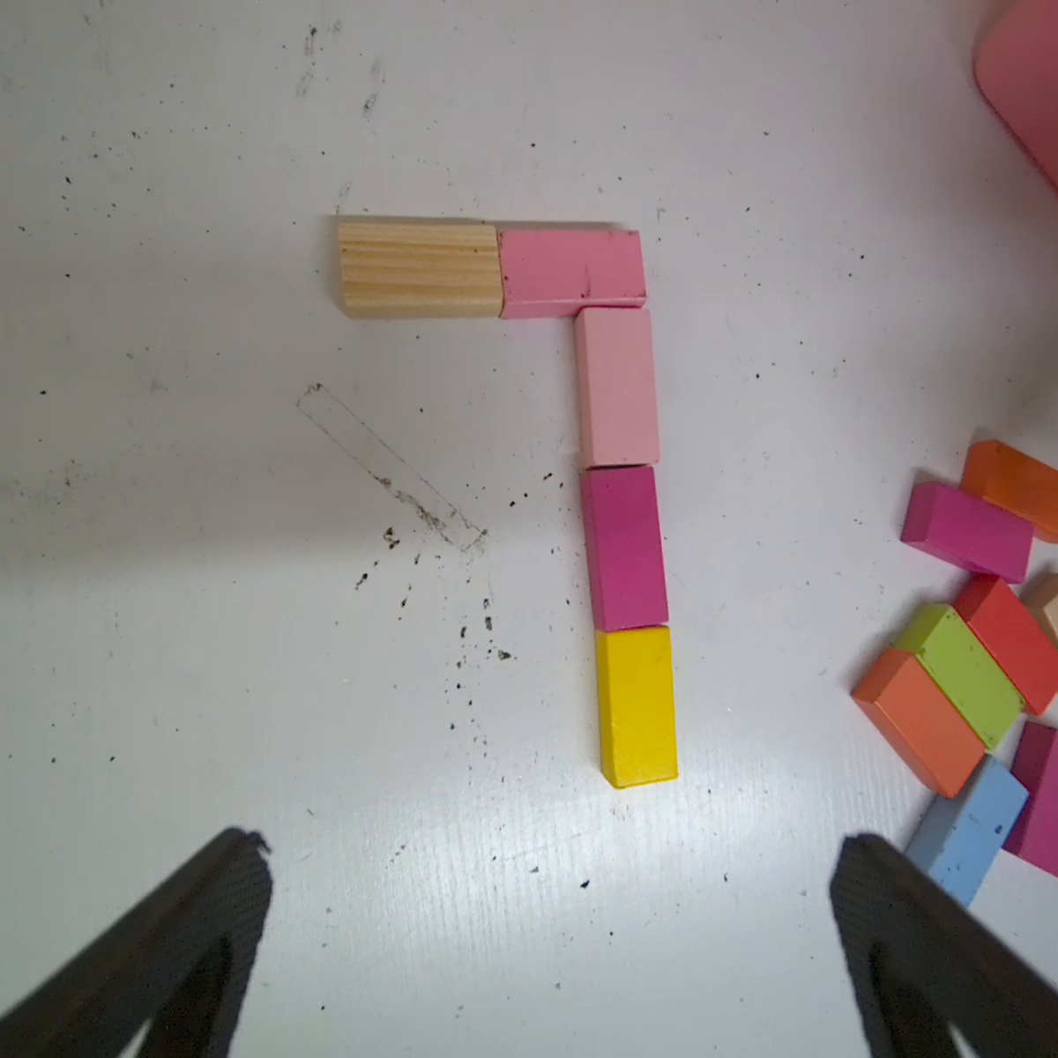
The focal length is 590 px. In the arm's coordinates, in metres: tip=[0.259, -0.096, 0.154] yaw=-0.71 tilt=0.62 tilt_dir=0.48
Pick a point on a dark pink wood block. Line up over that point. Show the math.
Dark pink wood block: at (625, 547)
Where the gripper would land: (461, 702)
Offset right in the image: about 0.063 m
Offset up in the image: about 0.057 m
Image right, in the arm's axes = (cos(yaw), sin(yaw)) = (cos(-0.71), sin(-0.71)) = (0.758, -0.652)
Image up, in the arm's axes = (-sin(yaw), cos(yaw)) = (0.652, 0.758)
Move = offset right * image right + offset up * image up = 0.063 * (0.758, -0.652) + 0.057 * (0.652, 0.758) = (0.085, 0.002) m
New position = tip + move = (0.259, -0.096) + (0.085, 0.002) = (0.344, -0.094) m
Distance to move = sqrt(0.085^2 + 0.002^2) = 0.085 m
Lined up to begin with (within 0.02 m)? 0.085 >= 0.02, so no
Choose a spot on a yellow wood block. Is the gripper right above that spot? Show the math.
Yellow wood block: at (637, 704)
Where the gripper would land: (461, 702)
Offset right in the image: about 0.069 m
Offset up in the image: about -0.002 m
Image right, in the arm's axes = (cos(yaw), sin(yaw)) = (cos(-0.71), sin(-0.71)) = (0.758, -0.652)
Image up, in the arm's axes = (-sin(yaw), cos(yaw)) = (0.652, 0.758)
Move = offset right * image right + offset up * image up = 0.069 * (0.758, -0.652) + (-0.002) * (0.652, 0.758) = (0.051, -0.047) m
New position = tip + move = (0.259, -0.096) + (0.051, -0.047) = (0.310, -0.143) m
Distance to move = sqrt(0.051^2 + (-0.047)^2) = 0.069 m
Lined up (within 0.02 m)? 0.069 >= 0.02, so no
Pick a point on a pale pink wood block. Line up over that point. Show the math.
Pale pink wood block: at (619, 386)
Where the gripper would land: (461, 702)
Offset right in the image: about 0.061 m
Offset up in the image: about 0.118 m
Image right, in the arm's axes = (cos(yaw), sin(yaw)) = (cos(-0.71), sin(-0.71)) = (0.758, -0.652)
Image up, in the arm's axes = (-sin(yaw), cos(yaw)) = (0.652, 0.758)
Move = offset right * image right + offset up * image up = 0.061 * (0.758, -0.652) + 0.118 * (0.652, 0.758) = (0.123, 0.050) m
New position = tip + move = (0.259, -0.096) + (0.123, 0.050) = (0.382, -0.046) m
Distance to move = sqrt(0.123^2 + 0.050^2) = 0.133 m
Lined up to begin with (within 0.02 m)? 0.133 >= 0.02, so no
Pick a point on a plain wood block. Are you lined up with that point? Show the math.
Plain wood block: at (419, 268)
Where the gripper would land: (461, 702)
Offset right in the image: about -0.020 m
Offset up in the image: about 0.155 m
Image right, in the arm's axes = (cos(yaw), sin(yaw)) = (cos(-0.71), sin(-0.71)) = (0.758, -0.652)
Image up, in the arm's axes = (-sin(yaw), cos(yaw)) = (0.652, 0.758)
Move = offset right * image right + offset up * image up = -0.020 * (0.758, -0.652) + 0.155 * (0.652, 0.758) = (0.086, 0.131) m
New position = tip + move = (0.259, -0.096) + (0.086, 0.131) = (0.345, 0.035) m
Distance to move = sqrt(0.086^2 + 0.131^2) = 0.157 m
Lined up (within 0.02 m)? 0.157 >= 0.02, so no
